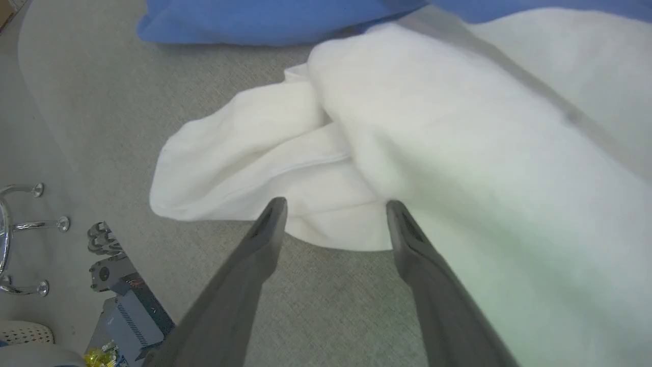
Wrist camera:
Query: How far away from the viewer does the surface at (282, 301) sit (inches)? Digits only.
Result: 5.5
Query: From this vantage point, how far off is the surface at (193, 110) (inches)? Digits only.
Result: 6.8
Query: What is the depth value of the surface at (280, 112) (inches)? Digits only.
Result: 4.7
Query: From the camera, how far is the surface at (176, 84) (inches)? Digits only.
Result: 7.0
